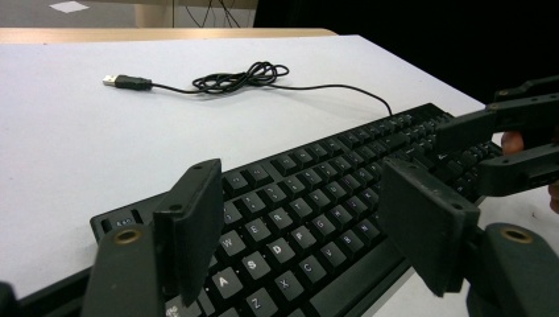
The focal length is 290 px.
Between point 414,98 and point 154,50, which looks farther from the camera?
point 414,98

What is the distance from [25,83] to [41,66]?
36 millimetres

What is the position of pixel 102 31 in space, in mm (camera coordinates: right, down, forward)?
(-253, -182, 405)

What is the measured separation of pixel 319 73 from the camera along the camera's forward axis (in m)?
0.442

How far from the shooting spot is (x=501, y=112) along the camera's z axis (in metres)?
0.199

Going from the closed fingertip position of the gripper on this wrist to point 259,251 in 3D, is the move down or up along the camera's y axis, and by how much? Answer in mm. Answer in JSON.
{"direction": "down", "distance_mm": 49}

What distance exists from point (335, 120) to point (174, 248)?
296 mm

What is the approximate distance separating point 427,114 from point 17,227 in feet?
1.380

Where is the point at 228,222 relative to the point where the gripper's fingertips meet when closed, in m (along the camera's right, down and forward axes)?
(-0.041, 0.032, 0.064)

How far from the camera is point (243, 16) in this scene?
64.64 inches

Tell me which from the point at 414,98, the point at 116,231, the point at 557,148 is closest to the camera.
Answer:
the point at 116,231

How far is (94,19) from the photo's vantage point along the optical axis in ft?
4.661

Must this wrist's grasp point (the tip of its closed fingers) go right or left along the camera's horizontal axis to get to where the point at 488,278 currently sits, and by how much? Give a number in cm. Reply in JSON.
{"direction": "right", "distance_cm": 3.4}

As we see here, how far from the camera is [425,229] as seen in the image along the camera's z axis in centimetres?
7.5

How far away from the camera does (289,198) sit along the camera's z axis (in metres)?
0.208

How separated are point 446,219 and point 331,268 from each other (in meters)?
0.120

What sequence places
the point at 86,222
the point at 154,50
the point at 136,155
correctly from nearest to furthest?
the point at 86,222
the point at 136,155
the point at 154,50

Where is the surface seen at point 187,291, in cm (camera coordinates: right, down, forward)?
(-2.4, 3.5, 7.6)

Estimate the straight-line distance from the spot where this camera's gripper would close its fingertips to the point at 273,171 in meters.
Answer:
0.113

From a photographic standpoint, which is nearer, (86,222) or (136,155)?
(86,222)

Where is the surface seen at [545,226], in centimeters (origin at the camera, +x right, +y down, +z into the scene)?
(26.9, 6.9, 28.8)

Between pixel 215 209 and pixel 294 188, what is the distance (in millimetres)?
119

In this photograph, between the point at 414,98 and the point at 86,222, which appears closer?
the point at 86,222

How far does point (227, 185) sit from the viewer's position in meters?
0.201

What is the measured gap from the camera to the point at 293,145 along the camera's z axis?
289 millimetres

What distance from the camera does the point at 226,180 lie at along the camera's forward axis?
20.3cm

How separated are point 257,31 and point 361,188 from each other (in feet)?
1.434
